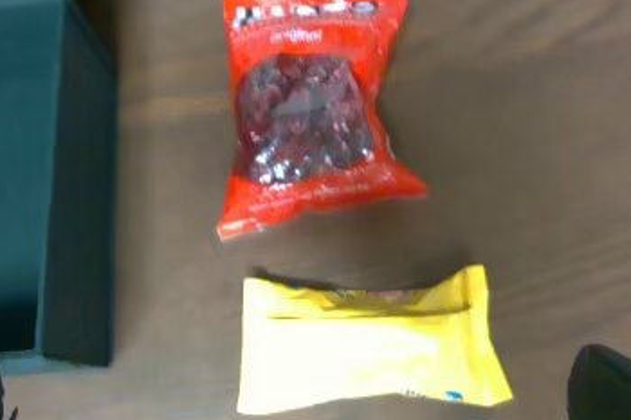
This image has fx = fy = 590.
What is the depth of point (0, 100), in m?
0.372
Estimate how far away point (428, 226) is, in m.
0.323
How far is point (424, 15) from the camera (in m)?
0.372
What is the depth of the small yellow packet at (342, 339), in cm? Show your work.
Actual span: about 12.0 cm
Opposite edges: (243, 343), (488, 335)
Span in the image = sqrt((488 - 243)^2 + (343 - 335)^2) = 245 px
Depth = focal length * actual span / span in the image = 590 * 12.0 / 245 = 28.9 cm
